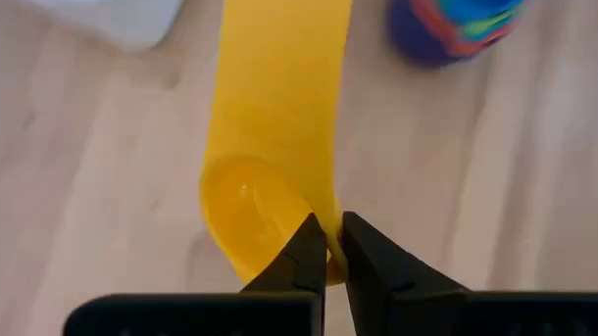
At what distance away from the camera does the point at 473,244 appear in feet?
0.876

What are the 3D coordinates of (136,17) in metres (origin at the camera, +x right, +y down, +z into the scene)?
(-0.116, -0.108, 0.228)

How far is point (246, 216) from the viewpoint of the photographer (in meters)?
0.126

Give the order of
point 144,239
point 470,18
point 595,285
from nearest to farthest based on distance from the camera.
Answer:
point 470,18 → point 144,239 → point 595,285

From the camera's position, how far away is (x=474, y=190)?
0.885 feet

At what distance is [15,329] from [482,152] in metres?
0.376

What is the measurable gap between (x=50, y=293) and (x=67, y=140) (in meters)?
0.106

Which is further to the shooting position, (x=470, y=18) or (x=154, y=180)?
(x=154, y=180)

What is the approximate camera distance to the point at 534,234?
276 mm

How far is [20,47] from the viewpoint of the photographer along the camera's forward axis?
221 mm

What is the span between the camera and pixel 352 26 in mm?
260

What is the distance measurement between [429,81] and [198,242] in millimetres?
227

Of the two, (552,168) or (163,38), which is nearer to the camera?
(163,38)

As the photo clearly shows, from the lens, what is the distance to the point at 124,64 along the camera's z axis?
0.231 metres

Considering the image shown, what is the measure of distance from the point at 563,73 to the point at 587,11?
0.221 feet

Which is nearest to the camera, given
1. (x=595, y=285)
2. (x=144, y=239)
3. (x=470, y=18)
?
(x=470, y=18)

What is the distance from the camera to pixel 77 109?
0.225 meters

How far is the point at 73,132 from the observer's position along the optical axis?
224 millimetres

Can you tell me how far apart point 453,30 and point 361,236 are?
0.187 m

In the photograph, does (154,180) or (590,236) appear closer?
(154,180)

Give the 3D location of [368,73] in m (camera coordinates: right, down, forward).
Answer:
(0.056, -0.077, 0.260)

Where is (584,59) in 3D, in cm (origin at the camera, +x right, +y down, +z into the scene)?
(26.8, -10.2, 29.4)

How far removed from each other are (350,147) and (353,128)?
0.015 m
